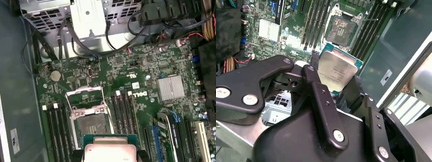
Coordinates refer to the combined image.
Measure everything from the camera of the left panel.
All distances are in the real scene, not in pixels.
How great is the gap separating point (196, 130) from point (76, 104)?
23.1cm

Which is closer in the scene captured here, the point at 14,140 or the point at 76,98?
the point at 14,140

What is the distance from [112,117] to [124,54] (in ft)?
0.397

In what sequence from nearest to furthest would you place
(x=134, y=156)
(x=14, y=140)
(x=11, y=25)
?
(x=134, y=156) < (x=14, y=140) < (x=11, y=25)

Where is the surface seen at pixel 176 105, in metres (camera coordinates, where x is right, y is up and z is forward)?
(0.131, -0.047, 0.353)

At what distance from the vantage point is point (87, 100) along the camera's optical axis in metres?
0.343

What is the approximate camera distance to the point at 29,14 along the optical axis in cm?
27.3

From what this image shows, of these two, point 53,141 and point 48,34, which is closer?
point 53,141

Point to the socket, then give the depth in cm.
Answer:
[90,123], 34.0 cm

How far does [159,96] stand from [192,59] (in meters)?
0.096

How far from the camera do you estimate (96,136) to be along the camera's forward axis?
15.0cm

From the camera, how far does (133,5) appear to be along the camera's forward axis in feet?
1.044

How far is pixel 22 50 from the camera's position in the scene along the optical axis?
0.305 m

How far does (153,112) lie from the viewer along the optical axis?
0.350m

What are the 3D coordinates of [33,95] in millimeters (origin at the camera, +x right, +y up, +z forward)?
(-134, -27, 322)

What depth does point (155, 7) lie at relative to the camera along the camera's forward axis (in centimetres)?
28.3

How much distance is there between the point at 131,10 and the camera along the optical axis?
340 mm

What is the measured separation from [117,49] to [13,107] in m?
0.203
